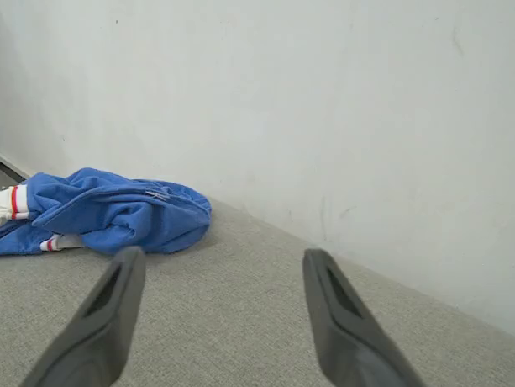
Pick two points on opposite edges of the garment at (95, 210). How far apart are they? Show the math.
Real size ≈ 20.4 cm
Edge pixels: (10, 212), (210, 209)
Size in pixels = √((210 − 10)² + (212 − 209)²) = 200 px
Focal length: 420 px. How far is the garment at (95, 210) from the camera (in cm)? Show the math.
Distance from the camera = focal length × real size / size in pixels = 420 × 20.4 / 200 = 42.8 cm
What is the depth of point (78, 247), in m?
0.421
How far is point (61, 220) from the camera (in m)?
0.394
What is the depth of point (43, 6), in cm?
102.9
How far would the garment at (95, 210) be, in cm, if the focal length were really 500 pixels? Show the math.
Distance from the camera = focal length × real size / size in pixels = 500 × 20.4 / 200 = 51.0 cm
